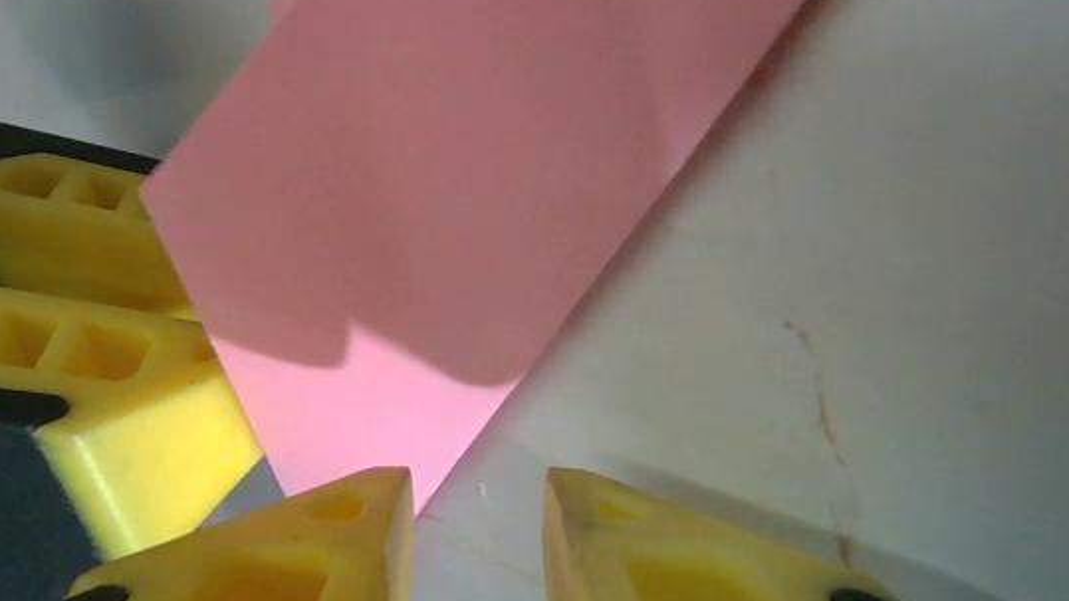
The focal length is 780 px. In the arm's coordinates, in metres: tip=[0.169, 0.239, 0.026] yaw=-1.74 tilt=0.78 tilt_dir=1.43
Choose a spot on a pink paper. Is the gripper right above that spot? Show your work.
Pink paper: at (407, 187)
Spot straight below the gripper: (570, 434)
Offset right in the picture ≈ -0.016 m
Offset up in the picture ≈ 0.036 m
Picture right, in the arm's axes = (cos(yaw), sin(yaw)) = (cos(-1.74), sin(-1.74)) = (-0.168, -0.986)
Picture up, in the arm's axes = (-sin(yaw), cos(yaw)) = (0.986, -0.168)
Move = offset right × picture right + offset up × picture up = -0.016 × (-0.168, -0.986) + 0.036 × (0.986, -0.168) = (0.038, 0.010) m
New position = tip + move = (0.169, 0.239) + (0.038, 0.010) = (0.207, 0.249) m
Length of the move = √(0.038² + 0.010²) = 0.039 m
Lined up (within 0.02 m)? 0.039 ≥ 0.02, so no
